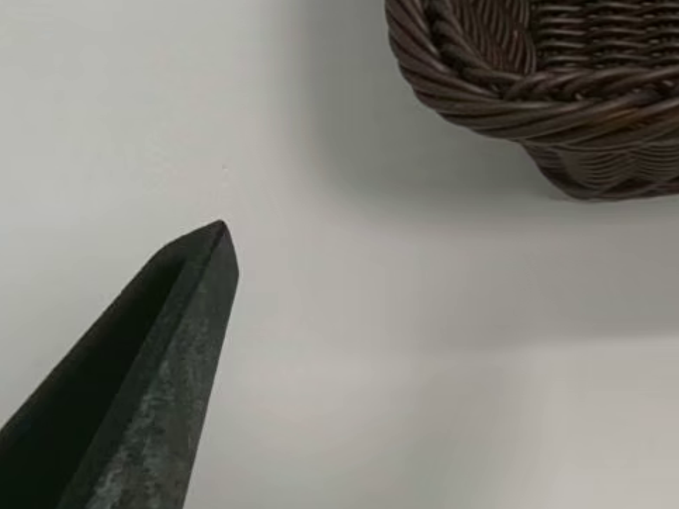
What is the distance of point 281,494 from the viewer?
0.914 ft

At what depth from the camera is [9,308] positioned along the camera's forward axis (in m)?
0.33

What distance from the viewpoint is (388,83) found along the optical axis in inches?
13.40

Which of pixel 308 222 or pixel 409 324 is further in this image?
pixel 308 222

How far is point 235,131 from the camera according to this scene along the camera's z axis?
0.35 meters

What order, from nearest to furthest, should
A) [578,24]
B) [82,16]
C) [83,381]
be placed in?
[83,381], [578,24], [82,16]

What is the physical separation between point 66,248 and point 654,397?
0.688ft

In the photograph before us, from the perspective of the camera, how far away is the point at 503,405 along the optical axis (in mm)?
273

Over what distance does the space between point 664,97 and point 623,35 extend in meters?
0.12

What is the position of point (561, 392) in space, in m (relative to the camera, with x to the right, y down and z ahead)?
(0.068, 0.042, 0.270)

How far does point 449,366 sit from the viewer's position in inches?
11.17

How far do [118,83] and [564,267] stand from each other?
0.19 metres

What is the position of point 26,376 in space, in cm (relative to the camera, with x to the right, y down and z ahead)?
(-10.1, 4.1, 32.0)

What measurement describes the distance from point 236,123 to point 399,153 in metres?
0.07

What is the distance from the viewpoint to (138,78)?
0.37 metres

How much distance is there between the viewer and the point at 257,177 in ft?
1.10

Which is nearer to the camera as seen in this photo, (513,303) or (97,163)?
(513,303)

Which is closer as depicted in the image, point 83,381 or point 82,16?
point 83,381

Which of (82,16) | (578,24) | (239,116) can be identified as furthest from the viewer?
(82,16)

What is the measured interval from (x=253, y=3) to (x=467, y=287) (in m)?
0.16

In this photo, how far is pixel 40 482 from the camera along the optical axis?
0.271ft

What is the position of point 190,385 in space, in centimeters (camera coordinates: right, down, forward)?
(-1.6, 1.5, 10.5)
